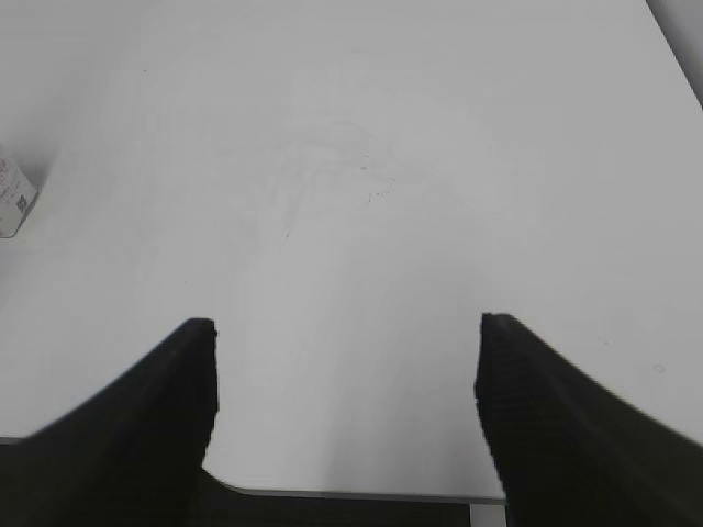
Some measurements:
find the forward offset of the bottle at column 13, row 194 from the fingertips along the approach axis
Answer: About 31.5 centimetres along the axis.
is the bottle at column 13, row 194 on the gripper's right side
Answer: No
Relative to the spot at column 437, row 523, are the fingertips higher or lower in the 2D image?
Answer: In the 2D image, the fingertips appear higher than the spot at column 437, row 523.
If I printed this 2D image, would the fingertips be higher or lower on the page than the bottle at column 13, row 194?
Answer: In the 2D image, the fingertips appear lower than the bottle at column 13, row 194.
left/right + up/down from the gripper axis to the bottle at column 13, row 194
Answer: The gripper should go 25.9 centimetres to the left and 7.0 centimetres down.
